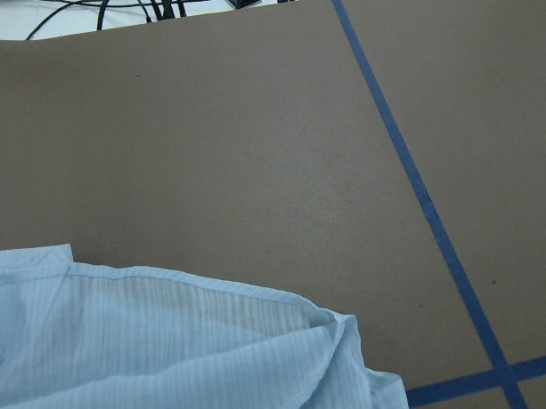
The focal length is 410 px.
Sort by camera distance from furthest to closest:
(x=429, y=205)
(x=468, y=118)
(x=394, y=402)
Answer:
(x=468, y=118) → (x=429, y=205) → (x=394, y=402)

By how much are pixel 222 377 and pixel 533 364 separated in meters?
0.19

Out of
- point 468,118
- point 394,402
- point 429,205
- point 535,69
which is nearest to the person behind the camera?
point 394,402

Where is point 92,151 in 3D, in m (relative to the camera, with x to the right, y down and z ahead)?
(-0.153, -0.045, 0.352)

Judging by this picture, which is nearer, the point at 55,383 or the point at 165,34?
the point at 55,383

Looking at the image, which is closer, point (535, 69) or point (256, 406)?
point (256, 406)

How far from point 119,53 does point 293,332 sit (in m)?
0.32

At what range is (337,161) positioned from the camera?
33.8 cm

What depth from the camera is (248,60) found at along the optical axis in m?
0.40

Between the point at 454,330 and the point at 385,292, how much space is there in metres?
0.05

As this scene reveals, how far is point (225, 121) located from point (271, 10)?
16.2cm

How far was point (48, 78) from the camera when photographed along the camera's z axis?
1.308 feet

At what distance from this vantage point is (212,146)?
351 mm

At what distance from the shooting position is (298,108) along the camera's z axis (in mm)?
370

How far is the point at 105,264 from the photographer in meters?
0.30

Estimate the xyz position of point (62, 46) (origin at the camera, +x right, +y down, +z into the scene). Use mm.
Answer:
(-214, -161, 423)

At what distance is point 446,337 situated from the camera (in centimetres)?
26.3

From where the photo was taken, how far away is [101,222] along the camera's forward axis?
1.036ft

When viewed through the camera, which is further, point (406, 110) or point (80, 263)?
point (406, 110)

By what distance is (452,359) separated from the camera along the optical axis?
0.838ft

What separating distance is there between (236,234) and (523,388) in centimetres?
20.9

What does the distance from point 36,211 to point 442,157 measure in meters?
0.33

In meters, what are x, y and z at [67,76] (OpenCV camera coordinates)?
(-0.198, -0.123, 0.400)
